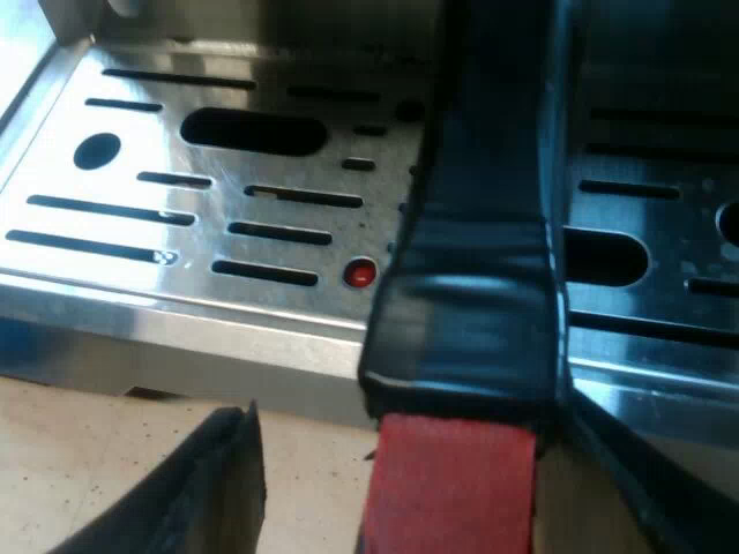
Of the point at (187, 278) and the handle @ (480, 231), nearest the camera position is the handle @ (480, 231).
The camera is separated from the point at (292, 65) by 27.1 centimeters.
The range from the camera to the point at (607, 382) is 19.1 centimeters.
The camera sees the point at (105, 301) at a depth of 23.0 centimeters.
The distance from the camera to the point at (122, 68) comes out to 28.2 centimeters.
